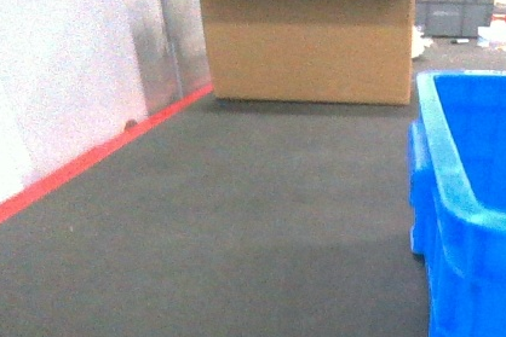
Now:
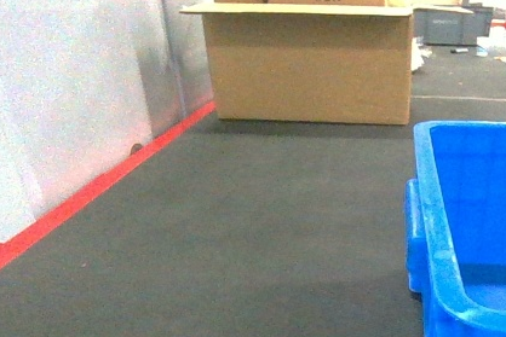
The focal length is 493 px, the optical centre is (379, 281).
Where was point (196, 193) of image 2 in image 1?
[191, 165]
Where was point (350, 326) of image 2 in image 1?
[349, 286]
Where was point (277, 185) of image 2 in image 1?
[275, 157]
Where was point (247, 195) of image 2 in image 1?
[243, 166]
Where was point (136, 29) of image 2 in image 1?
[130, 5]
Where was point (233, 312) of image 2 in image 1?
[226, 273]
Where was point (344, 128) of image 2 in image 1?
[344, 107]
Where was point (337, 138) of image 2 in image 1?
[336, 116]
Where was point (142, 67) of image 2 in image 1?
[137, 44]
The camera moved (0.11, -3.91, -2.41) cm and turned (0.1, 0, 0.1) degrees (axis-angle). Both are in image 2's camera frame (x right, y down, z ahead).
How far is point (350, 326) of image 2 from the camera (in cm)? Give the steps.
Match in image 1: (349, 286)
Lens distortion: small
Without the rotation = (349, 286) rotated by (-0.1, 0, -0.1) degrees = (349, 287)
Shift in y = 287 - 326 = -39 px
Pixels from centre = 287 - 281 = 6 px
Depth = (focal length × move down - pixels from centre × move ahead) / shift = (493 × (-3.91) - 6 × (-2.41)) / (-39) = (-1927.63 - (-14.46)) / (-39) = -1913.17 / (-39) = 49.1 cm
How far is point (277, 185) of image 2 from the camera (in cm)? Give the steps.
Match in image 1: (275, 157)
Lens distortion: small
Without the rotation = (275, 157) rotated by (-0.1, 0, -0.1) degrees = (275, 158)
Shift in y = 158 - 185 = -27 px
Pixels from centre = 158 - 281 = -123 px
Depth = (focal length × move down - pixels from centre × move ahead) / shift = (493 × (-3.91) - (-123) × (-2.41)) / (-27) = (-1927.63 - 296.43) / (-27) = -2224.06 / (-27) = 82.4 cm
